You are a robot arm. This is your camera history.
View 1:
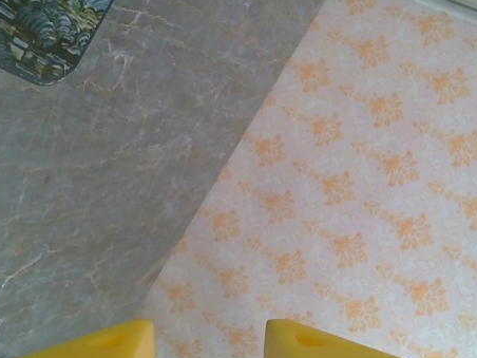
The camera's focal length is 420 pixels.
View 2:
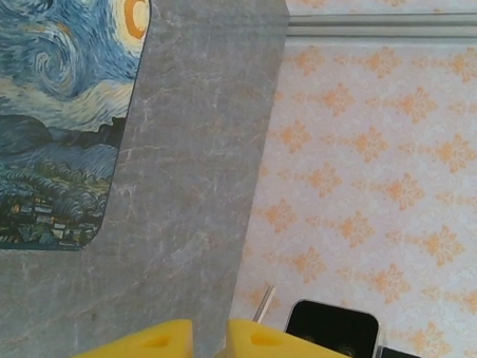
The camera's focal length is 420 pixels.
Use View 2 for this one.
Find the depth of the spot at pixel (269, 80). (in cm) 65.7 centimeters
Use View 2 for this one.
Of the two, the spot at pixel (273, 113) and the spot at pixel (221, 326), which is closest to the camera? The spot at pixel (221, 326)
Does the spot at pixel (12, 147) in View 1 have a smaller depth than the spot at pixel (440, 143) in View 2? Yes
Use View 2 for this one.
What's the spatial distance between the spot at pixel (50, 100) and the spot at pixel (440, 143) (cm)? 64.0 centimeters
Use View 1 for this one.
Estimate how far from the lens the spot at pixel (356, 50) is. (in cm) 67.9 centimeters
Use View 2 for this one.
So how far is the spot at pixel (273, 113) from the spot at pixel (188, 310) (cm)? 40.4 centimeters
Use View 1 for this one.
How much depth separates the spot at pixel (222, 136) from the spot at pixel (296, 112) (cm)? 13.1 centimeters
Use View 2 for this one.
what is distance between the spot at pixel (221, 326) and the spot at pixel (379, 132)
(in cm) 39.7 centimeters
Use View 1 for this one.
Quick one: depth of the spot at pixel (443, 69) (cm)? 64.7 centimeters
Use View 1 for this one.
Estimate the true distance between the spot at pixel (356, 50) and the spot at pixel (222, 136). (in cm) 28.5 centimeters
